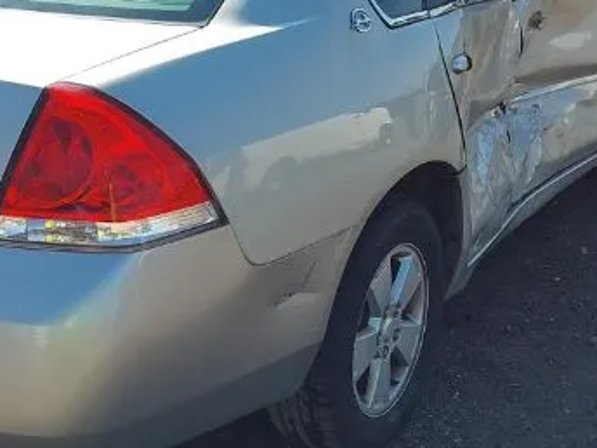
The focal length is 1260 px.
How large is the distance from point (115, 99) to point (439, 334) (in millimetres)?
1624

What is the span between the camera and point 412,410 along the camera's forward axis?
3.59 meters

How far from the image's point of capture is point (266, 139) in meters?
2.70

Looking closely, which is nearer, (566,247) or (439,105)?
(439,105)

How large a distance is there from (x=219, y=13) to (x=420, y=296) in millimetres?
1090

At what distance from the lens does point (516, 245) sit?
203 inches

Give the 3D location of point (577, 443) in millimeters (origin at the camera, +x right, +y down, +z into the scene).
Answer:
(783, 621, 3613)

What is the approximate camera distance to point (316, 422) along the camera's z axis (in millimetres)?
3173

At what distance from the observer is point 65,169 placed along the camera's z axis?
2.42 m

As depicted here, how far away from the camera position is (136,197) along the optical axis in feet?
7.98

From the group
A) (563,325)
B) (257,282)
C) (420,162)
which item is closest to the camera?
(257,282)

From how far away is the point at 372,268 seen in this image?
3.15 metres

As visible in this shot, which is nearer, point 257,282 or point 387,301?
point 257,282

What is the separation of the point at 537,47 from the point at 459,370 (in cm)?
109

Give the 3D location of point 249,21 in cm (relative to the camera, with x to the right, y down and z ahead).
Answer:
(-11, -45, 285)

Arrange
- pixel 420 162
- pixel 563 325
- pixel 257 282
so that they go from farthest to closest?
pixel 563 325 → pixel 420 162 → pixel 257 282

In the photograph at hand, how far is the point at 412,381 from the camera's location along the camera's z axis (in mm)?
3563

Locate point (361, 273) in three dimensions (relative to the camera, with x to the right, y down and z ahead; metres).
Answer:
(0.15, 0.12, 3.11)

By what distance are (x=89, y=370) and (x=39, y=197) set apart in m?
0.35

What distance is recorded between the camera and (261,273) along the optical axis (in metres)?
2.70

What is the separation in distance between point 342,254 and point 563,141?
1.82 m

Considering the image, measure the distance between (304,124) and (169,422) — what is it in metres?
0.72
